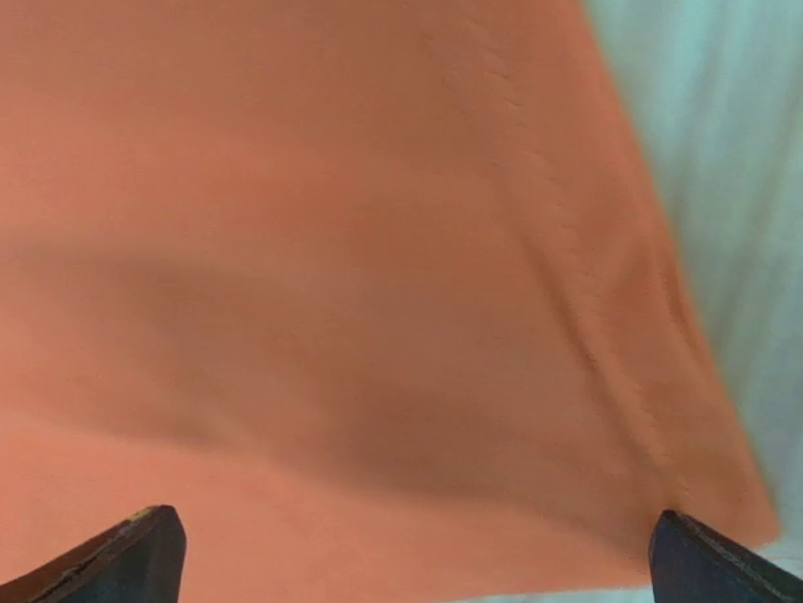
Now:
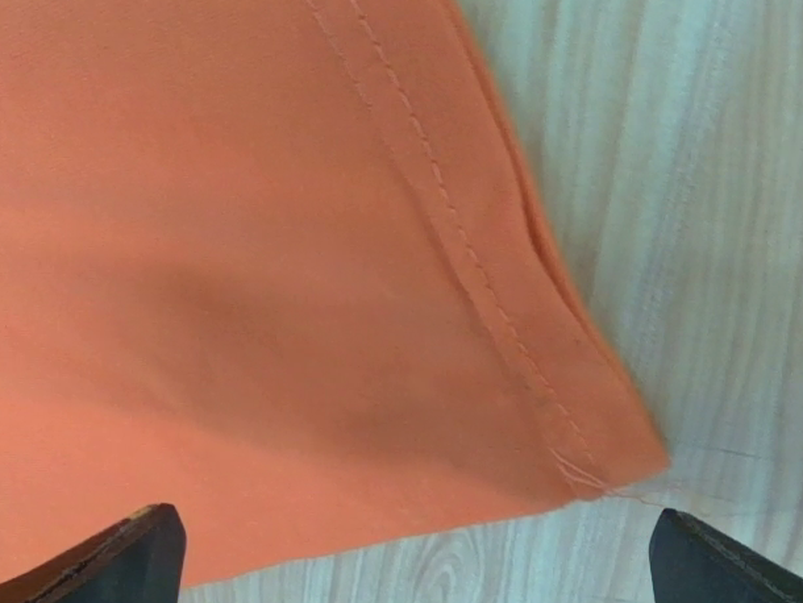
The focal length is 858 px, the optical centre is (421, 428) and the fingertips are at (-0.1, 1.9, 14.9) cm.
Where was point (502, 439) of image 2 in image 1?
[609, 502]
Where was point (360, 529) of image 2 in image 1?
[446, 583]
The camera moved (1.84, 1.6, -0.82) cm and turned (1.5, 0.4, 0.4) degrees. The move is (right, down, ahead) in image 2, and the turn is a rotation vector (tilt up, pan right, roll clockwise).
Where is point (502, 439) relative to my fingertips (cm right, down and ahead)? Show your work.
In image 1: (609, 502)
Lens distortion: small
Without the rotation = (609, 502) rotated by (-1.5, -0.4, -0.4) degrees = (604, 523)
Disparity in x = 604 − 502 = 102 px
Pixels from centre = 604 − 421 = 183 px
Depth = (focal length × move right − pixels from centre × move ahead) ÷ disparity = (858 × 1.84 − 183 × (-0.82)) ÷ 102 = (1578.72 − (-150.06)) ÷ 102 = 1728.78 ÷ 102 = 16.9 cm
Right of the camera = (x − centre x) × depth ÷ focal length = (502 − 421) × 16.9 ÷ 858 = 1.6 cm
Down from the camera = (y − centre y) × depth ÷ focal length = (439 − 428) × 16.9 ÷ 858 = 0.2 cm
Offset = (right, down, depth) − fingertips = (1.6, 0.2, 16.9) − (-0.1, 1.9, 14.9) = (1.7, -1.7, 2.0) cm
Between the fingers? no
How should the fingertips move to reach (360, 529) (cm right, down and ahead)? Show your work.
In image 1: (446, 583)
Lens distortion: small
Without the rotation = (446, 583) rotated by (-1.5, -0.4, -0.4) degrees = (441, 606)
Disparity in x = 441 − 360 = 81 px
Pixels from centre = 441 − 421 = 20 px
Depth = (focal length × move right − pixels from centre × move ahead) ÷ disparity = (858 × 1.84 − 20 × (-0.82)) ÷ 81 = (1578.72 − (-16.4)) ÷ 81 = 1595.12 ÷ 81 = 19.7 cm
Right of the camera = (x − centre x) × depth ÷ focal length = (360 − 421) × 19.7 ÷ 858 = -1.4 cm
Down from the camera = (y − centre y) × depth ÷ focal length = (529 − 428) × 19.7 ÷ 858 = 2.3 cm
Offset = (right, down, depth) − fingertips = (-1.4, 2.3, 19.7) − (-0.1, 1.9, 14.9) = (-1.3, 0.4, 4.8) cm
Between the fingers? no
